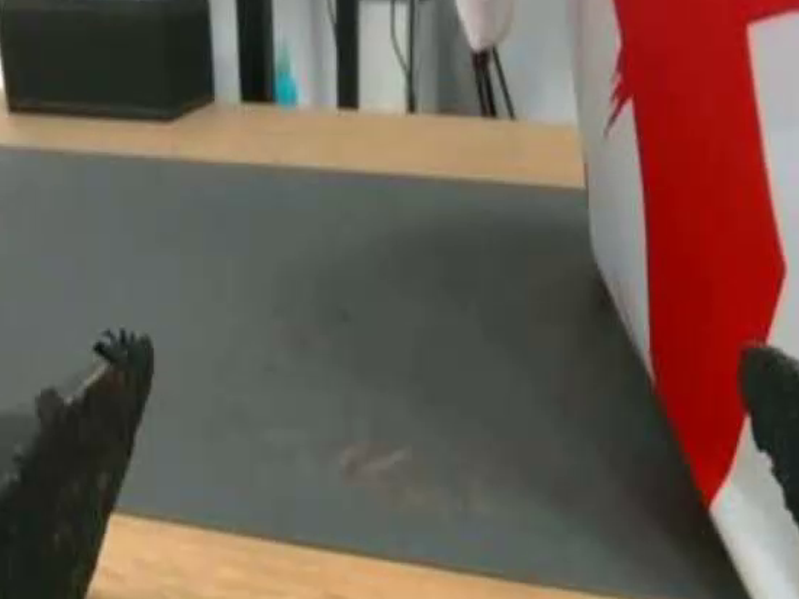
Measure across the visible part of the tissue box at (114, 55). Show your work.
Real size ≈ 22.9 cm
Endpoints: (1, 53), (212, 58)
Apparent size = √((212 − 1)² + (58 − 53)²) = 211 px
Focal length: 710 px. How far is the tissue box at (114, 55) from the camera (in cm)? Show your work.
Depth = focal length × real size / apparent size = 710 × 22.9 / 211 = 77.1 cm
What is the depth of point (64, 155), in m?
0.637
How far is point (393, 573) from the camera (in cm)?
24.5
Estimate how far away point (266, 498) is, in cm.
27.0
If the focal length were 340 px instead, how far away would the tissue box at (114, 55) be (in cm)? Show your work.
Depth = focal length × real size / apparent size = 340 × 22.9 / 211 = 36.9 cm
